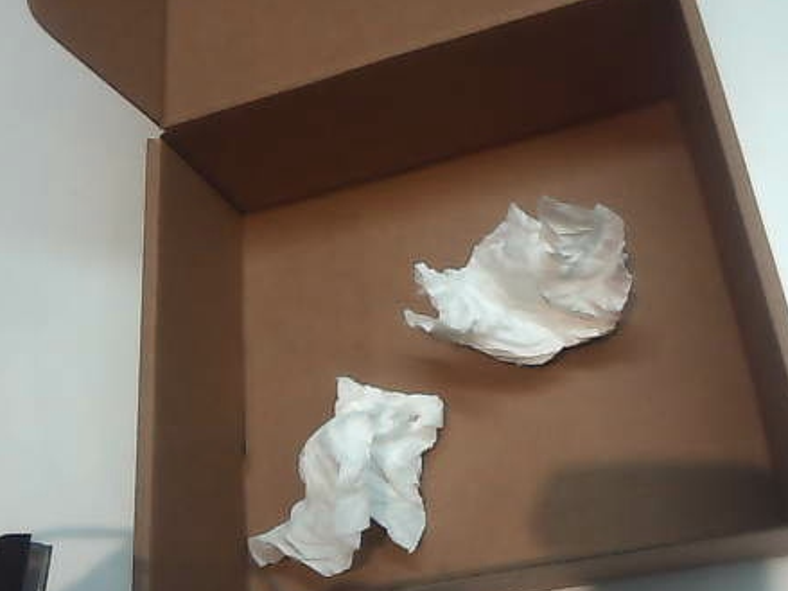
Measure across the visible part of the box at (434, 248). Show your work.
Actual span: about 20.2 cm
Endpoints: (145, 293), (753, 200)
Span in pixels = sqrt((753 - 145)^2 + (293 - 200)^2) = 615 px
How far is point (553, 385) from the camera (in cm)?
29.7
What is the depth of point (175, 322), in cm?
29.2
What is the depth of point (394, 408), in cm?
29.2
